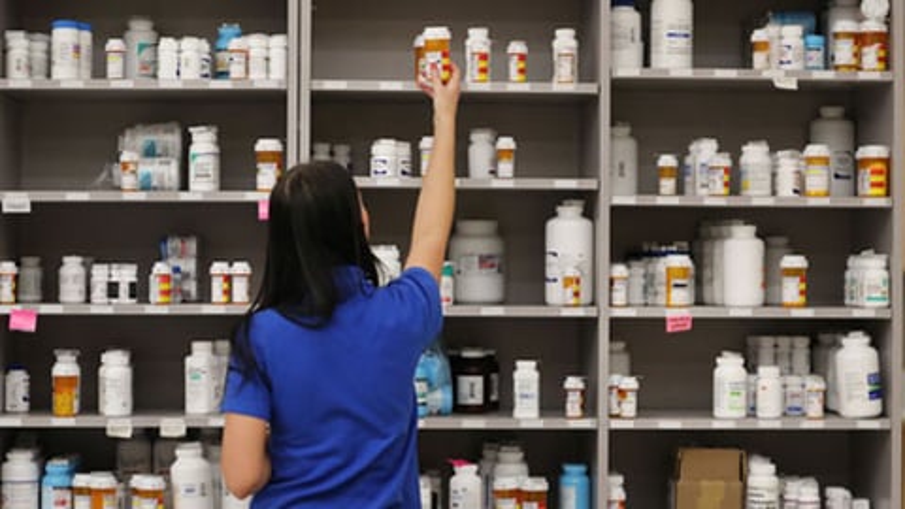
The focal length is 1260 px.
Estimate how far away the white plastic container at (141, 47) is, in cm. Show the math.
Endpoints: (140, 16), (140, 79)
True size: about 20.8 cm
Apparent size = 79 - 16 = 63 px
Depth = focal length * true size / apparent size = 1260 * 20.8 / 63 = 416.0 cm
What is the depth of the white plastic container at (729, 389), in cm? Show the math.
Endpoints: (729, 351), (729, 419)
True size: about 21.8 cm
Apparent size = 419 - 351 = 68 px
Depth = focal length * true size / apparent size = 1260 * 21.8 / 68 = 403.9 cm
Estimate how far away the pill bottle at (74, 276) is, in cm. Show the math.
Endpoints: (72, 255), (72, 303)
True size: about 15.8 cm
Apparent size = 303 - 255 = 48 px
Depth = focal length * true size / apparent size = 1260 * 15.8 / 48 = 414.8 cm
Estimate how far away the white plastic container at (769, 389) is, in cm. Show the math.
Endpoints: (769, 365), (770, 419)
True size: about 17.2 cm
Apparent size = sqrt((770 - 769)^2 + (419 - 365)^2) = 54 px
Depth = focal length * true size / apparent size = 1260 * 17.2 / 54 = 401.3 cm
